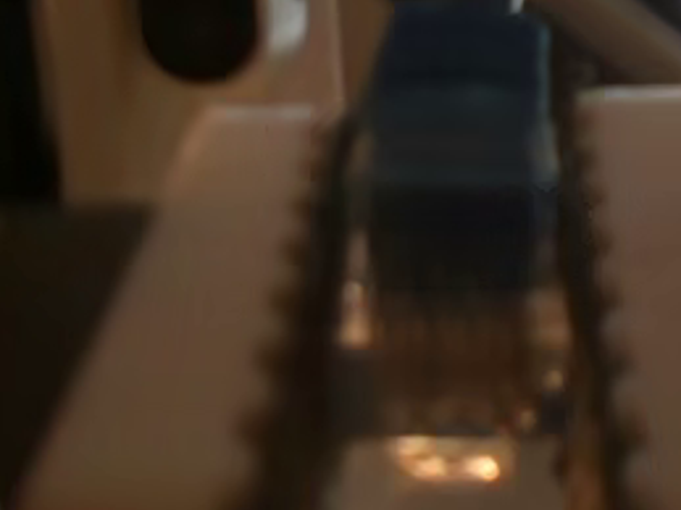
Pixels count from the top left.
Between point (x=503, y=235) and point (x=111, y=506), the one closer to the camera is point (x=111, y=506).
Between point (x=245, y=495) and point (x=524, y=195), the one lying at greater depth is point (x=524, y=195).
The camera is separated from point (x=585, y=463) by 9 cm.
The estimated depth of point (x=527, y=261) from the camera is 11 cm.
Point (x=606, y=329) lies at roughly 9 cm from the camera.
